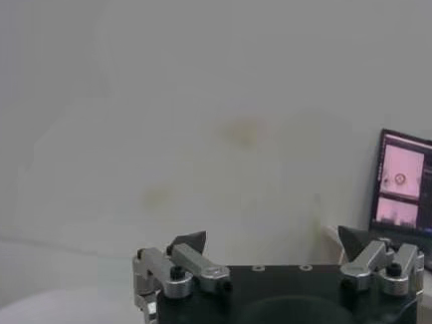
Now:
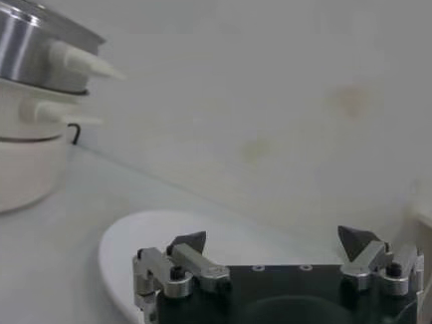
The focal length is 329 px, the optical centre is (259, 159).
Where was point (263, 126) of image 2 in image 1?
[159, 172]
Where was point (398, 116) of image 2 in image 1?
[289, 139]
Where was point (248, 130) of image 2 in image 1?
[144, 179]
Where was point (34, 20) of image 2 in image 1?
out of view
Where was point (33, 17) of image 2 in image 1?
out of view
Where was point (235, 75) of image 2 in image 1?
[121, 128]
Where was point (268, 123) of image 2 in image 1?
[163, 169]
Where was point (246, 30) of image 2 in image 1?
[124, 82]
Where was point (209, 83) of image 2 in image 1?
[95, 140]
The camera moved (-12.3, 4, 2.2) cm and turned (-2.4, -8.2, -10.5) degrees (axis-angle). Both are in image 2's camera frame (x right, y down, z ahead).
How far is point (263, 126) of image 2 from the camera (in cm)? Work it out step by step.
Same point in image 1: (159, 172)
Lens distortion: small
With the camera's turn undone = (159, 172) rotated by (2.4, 8.2, 10.5) degrees = (209, 144)
Disparity in x = 209 - 263 = -54 px
Pixels from centre = 209 - 259 = -50 px
Depth = (focal length * move right - pixels from centre * move ahead) / disparity = (329 * (-12.3) - (-50) * 2.2) / (-54) = (-4046.7 - (-110)) / (-54) = -3936.7 / (-54) = 72.9 cm
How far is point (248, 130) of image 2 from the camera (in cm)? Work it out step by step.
Same point in image 1: (144, 179)
Lens distortion: small
With the camera's turn undone = (144, 179) rotated by (2.4, 8.2, 10.5) degrees = (194, 148)
Disparity in x = 194 - 248 = -54 px
Pixels from centre = 194 - 259 = -65 px
Depth = (focal length * move right - pixels from centre * move ahead) / disparity = (329 * (-12.3) - (-65) * 2.2) / (-54) = (-4046.7 - (-143)) / (-54) = -3903.7 / (-54) = 72.3 cm
